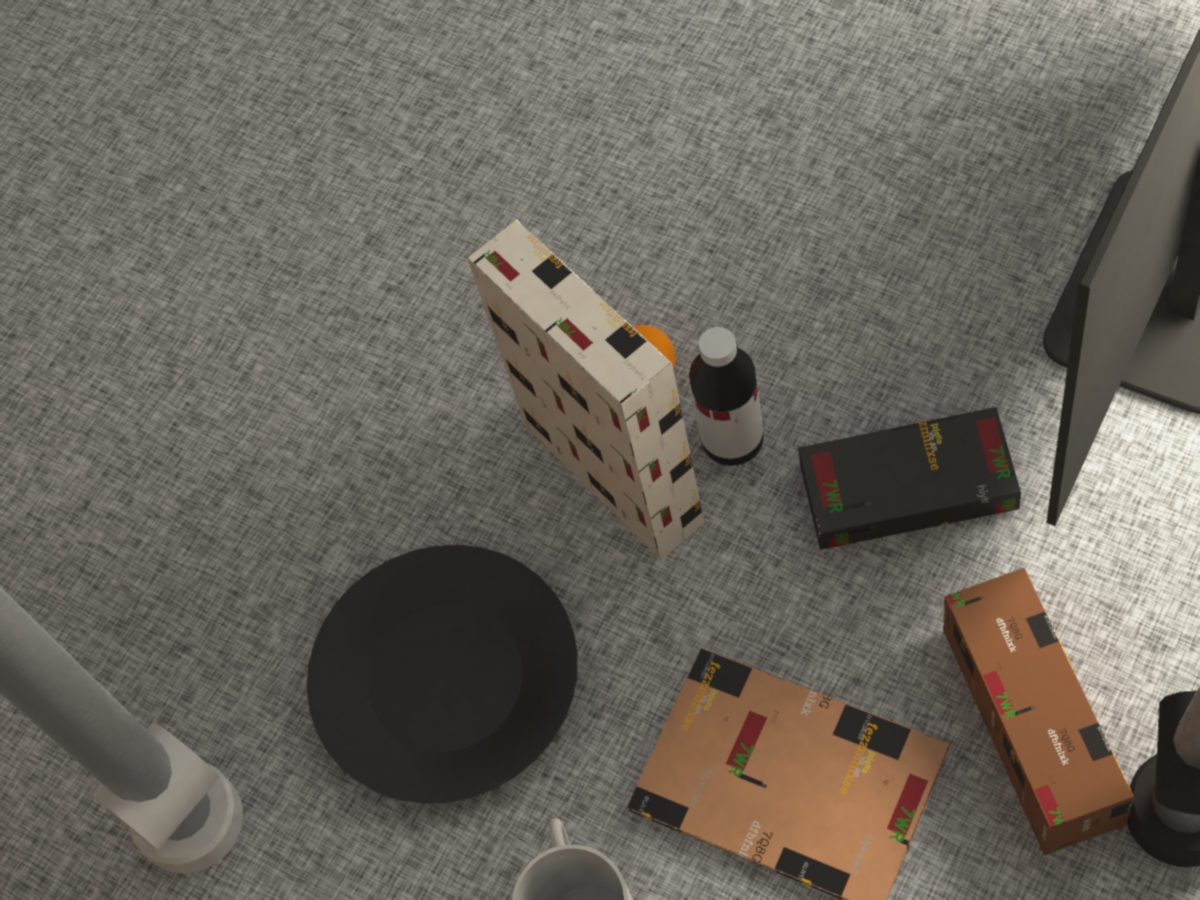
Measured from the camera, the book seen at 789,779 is 1.7 m away.
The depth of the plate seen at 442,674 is 1.8 m.
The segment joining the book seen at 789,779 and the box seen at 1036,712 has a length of 0.2 m.
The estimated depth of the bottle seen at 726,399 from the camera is 1.8 m.
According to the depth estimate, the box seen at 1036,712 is 1.6 m from the camera.
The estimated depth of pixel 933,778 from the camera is 1.7 m.
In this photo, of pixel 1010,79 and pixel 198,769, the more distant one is pixel 1010,79.
